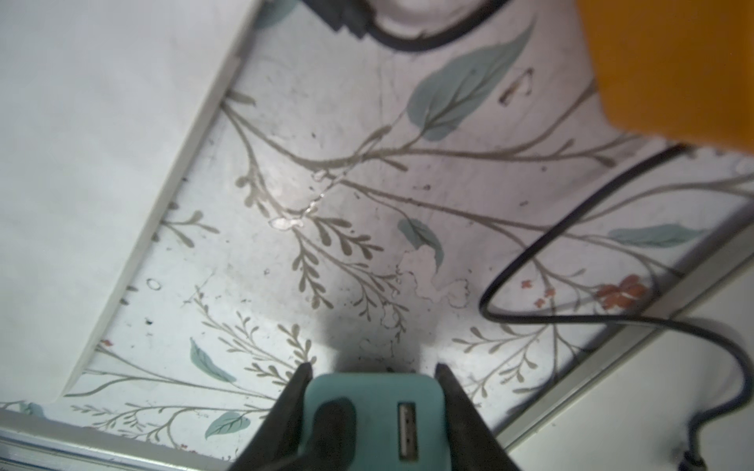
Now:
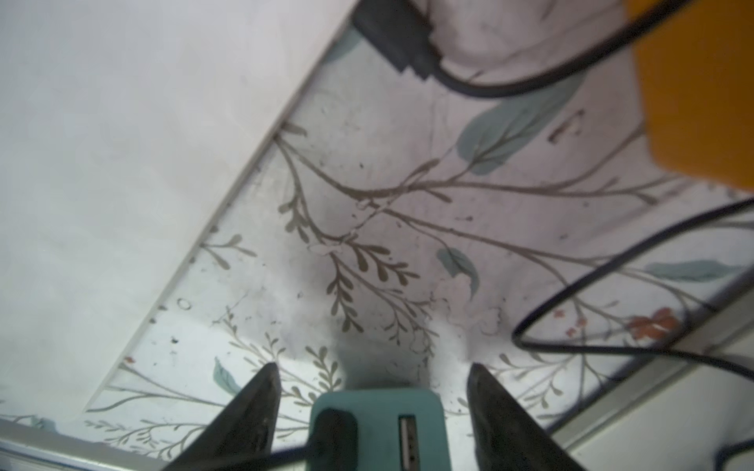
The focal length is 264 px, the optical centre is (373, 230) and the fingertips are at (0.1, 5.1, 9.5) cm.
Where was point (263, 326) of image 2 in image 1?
[234, 305]
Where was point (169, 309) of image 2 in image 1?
[139, 290]
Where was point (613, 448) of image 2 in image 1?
[586, 418]
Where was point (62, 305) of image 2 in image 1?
[27, 286]
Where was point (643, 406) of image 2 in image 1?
[611, 374]
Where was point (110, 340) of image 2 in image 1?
[77, 321]
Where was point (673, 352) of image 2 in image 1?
[640, 318]
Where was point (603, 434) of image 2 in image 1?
[575, 404]
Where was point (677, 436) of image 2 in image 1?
[648, 404]
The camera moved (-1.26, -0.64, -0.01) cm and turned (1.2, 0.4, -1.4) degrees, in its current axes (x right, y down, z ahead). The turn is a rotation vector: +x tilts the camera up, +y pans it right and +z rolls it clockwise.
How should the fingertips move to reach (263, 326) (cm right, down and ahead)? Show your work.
Match in image 1: (234, 305)
Lens distortion: small
With the camera's turn undone = (234, 305) rotated by (-1.2, -0.4, 1.4) degrees = (229, 308)
Disparity in x = 229 - 263 = -34 px
Pixels from centre = 229 - 373 = -144 px
Depth = (focal length × move right - pixels from centre × move ahead) / disparity = (264 × (-1.26) - (-144) × (-0.01)) / (-34) = (-332.64 - 1.44) / (-34) = -334.08 / (-34) = 9.8 cm
Right of the camera ≈ -4.1 cm
Down from the camera ≈ 3.3 cm
Offset = (right, down, depth) - fingertips = (-4.1, 3.3, 9.8) - (0.1, 5.1, 9.5) = (-4.2, -1.8, 0.3) cm
Between the fingers? maybe
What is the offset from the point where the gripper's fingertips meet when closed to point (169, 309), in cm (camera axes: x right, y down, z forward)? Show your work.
Match in image 1: (139, 290)
Lens distortion: small
With the camera's turn undone = (139, 290) rotated by (-1.2, -0.4, 1.4) degrees = (133, 290)
Disparity in x = 133 - 169 = -36 px
Pixels from centre = 133 - 373 = -240 px
Depth = (focal length × move right - pixels from centre × move ahead) / disparity = (264 × (-1.26) - (-240) × (-0.01)) / (-36) = (-332.64 - 2.4) / (-36) = -335.04 / (-36) = 9.3 cm
Right of the camera ≈ -7.2 cm
Down from the camera ≈ 2.6 cm
Offset = (right, down, depth) - fingertips = (-7.2, 2.6, 9.3) - (0.1, 5.1, 9.5) = (-7.3, -2.5, -0.2) cm
Between the fingers? no
